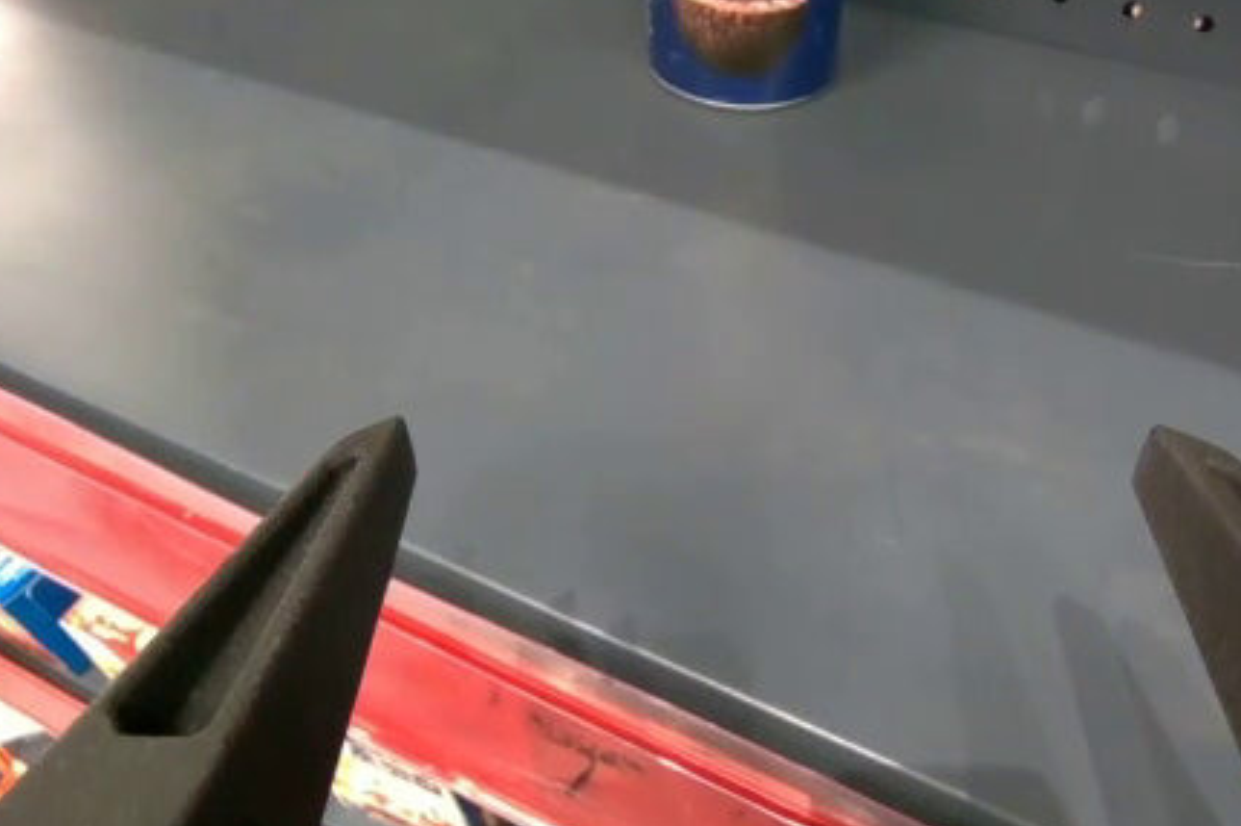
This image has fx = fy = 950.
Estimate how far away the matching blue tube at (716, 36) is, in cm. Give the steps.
Real span ≈ 6.0 cm
Edge pixels: (650, 36), (838, 36)
Apparent span = 838 - 650 = 188 px
Depth = focal length * real span / apparent span = 950 * 6.0 / 188 = 30.3 cm
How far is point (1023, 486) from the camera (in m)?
0.192
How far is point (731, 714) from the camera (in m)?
0.164
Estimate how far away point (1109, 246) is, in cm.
24.1
